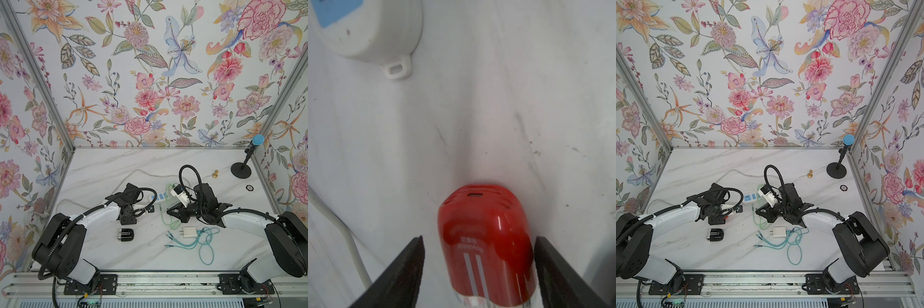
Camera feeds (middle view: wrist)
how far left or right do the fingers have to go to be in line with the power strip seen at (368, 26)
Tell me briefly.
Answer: 1.9 in left or so.
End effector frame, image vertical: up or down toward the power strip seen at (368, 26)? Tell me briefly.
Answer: Camera frame says up.
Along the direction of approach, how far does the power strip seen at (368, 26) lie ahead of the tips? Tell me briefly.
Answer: 1.1 in more.
